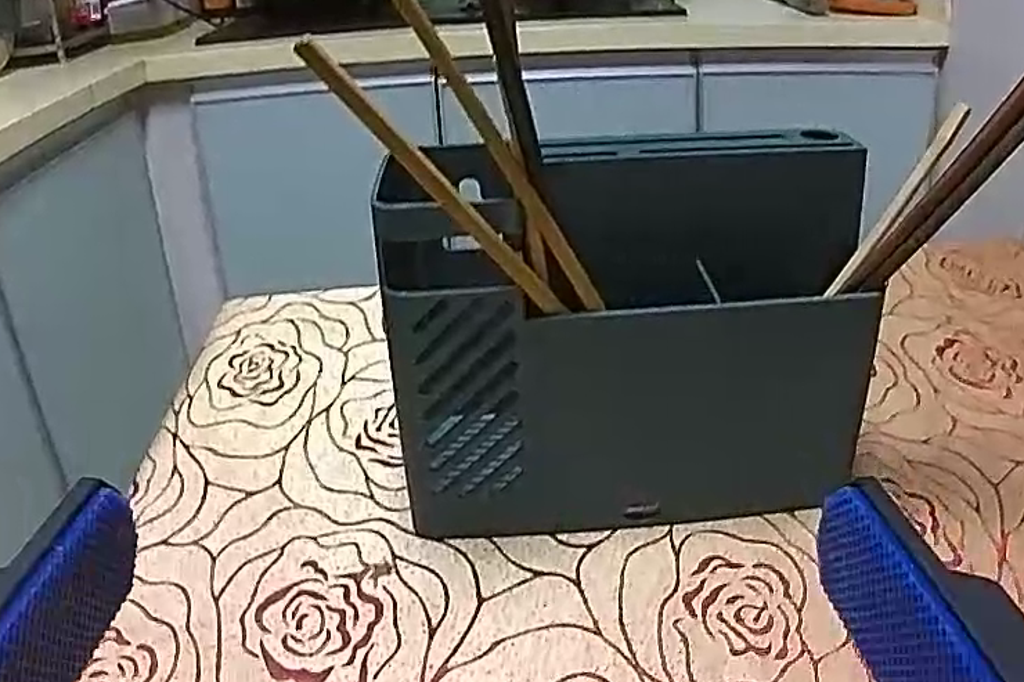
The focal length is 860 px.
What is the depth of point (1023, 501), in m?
0.344
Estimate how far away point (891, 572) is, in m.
0.088
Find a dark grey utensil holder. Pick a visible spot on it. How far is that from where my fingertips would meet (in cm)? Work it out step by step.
Where the fingertips would meet: pixel (468, 476), depth ≈ 13.1 cm
Dark grey utensil holder: pixel (714, 394), depth ≈ 34.2 cm
Forward = object depth - fingertip depth = 34.2 - 13.1 = 21.1 cm
Right of the fingertips ≈ 10.2 cm
Down from the fingertips ≈ 2.4 cm
Distance = sqrt(forward^2 + right^2 + down^2) = sqrt(21.1^2 + 10.2^2 + 2.4^2) = 23.6 cm
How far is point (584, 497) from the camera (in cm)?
36.6
